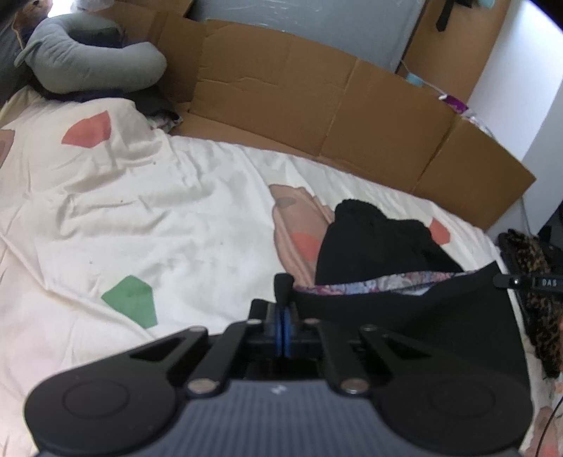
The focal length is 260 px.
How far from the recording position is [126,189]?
23.5 centimetres

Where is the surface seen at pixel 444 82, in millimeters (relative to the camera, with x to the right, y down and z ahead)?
(432, -429, 483)

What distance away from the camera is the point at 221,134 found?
437mm

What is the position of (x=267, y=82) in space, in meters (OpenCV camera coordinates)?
(-0.022, -0.293, 0.401)

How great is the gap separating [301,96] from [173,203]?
305mm

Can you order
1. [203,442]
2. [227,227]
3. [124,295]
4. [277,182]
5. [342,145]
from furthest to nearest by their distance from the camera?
[342,145] → [277,182] → [227,227] → [124,295] → [203,442]

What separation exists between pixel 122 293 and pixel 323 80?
425 mm

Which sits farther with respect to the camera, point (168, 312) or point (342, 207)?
point (342, 207)

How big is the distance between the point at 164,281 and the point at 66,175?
172 mm

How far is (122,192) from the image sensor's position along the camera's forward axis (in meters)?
0.230

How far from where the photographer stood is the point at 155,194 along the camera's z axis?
244 mm

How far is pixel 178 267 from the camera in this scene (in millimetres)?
203

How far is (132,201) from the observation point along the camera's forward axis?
22.7 cm

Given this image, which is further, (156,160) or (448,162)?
(448,162)

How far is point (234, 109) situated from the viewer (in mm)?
447

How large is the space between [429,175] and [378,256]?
309 millimetres

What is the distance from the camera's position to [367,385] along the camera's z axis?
5.4 cm
